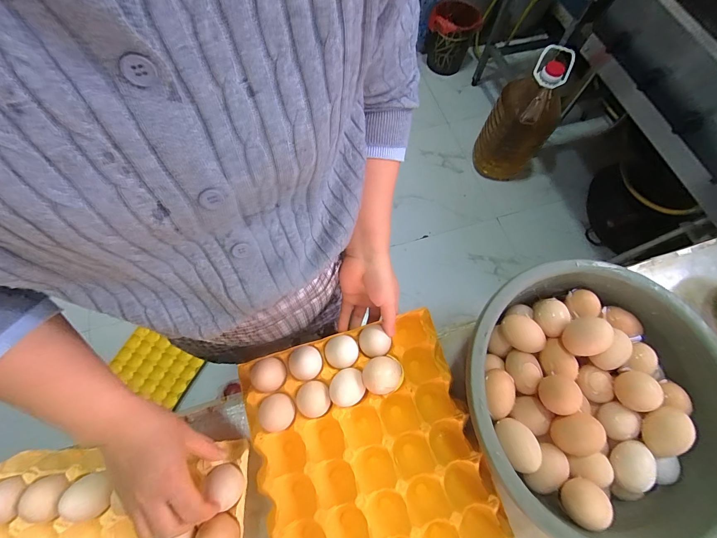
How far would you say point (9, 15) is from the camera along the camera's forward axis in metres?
0.124

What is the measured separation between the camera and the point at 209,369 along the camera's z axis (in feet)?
3.517

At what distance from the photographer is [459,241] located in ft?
4.372

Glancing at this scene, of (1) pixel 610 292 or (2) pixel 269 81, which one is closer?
(2) pixel 269 81

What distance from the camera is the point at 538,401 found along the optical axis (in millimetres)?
378

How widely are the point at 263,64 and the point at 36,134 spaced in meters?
0.114

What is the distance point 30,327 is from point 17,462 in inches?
9.76

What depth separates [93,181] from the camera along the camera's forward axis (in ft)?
0.550

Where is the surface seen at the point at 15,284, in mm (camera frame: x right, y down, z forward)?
(-223, 10, 205)

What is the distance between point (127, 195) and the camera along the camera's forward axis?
178 millimetres

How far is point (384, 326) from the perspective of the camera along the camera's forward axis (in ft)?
1.348

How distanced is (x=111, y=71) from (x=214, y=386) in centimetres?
108.8

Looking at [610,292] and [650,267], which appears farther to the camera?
[650,267]

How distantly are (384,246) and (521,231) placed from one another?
45.30 inches

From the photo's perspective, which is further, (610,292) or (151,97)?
(610,292)

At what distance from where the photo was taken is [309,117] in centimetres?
20.3

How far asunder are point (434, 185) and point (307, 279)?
4.120 ft

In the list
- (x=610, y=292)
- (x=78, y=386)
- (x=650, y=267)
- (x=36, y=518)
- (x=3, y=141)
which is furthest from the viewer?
(x=650, y=267)

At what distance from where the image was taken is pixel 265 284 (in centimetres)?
27.6

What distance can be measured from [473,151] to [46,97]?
1.537 meters

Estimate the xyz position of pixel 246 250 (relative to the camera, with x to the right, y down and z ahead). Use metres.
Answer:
(-0.092, -0.015, 0.260)

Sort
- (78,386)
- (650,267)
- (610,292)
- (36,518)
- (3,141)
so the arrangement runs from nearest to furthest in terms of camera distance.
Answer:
1. (3,141)
2. (78,386)
3. (36,518)
4. (610,292)
5. (650,267)

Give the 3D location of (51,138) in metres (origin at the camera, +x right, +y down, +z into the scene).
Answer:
(-0.146, -0.062, 0.149)
